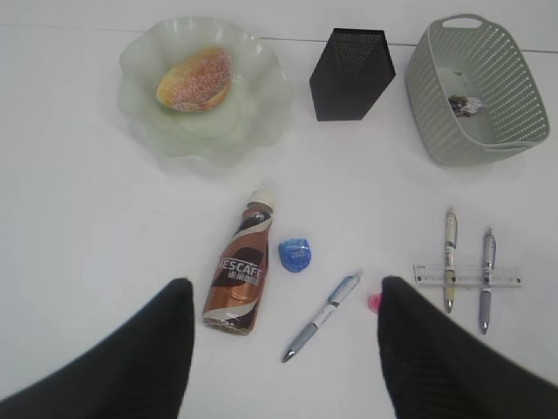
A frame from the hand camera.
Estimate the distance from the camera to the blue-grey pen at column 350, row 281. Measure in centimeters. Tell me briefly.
It's about 53.5 cm away.
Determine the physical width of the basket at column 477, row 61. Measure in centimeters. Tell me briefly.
My estimate is 17.2 cm.
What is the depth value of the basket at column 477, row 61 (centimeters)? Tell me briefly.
Looks like 69.4 cm.
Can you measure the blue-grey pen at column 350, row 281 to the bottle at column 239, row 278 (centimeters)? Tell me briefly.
Around 15.4 cm.
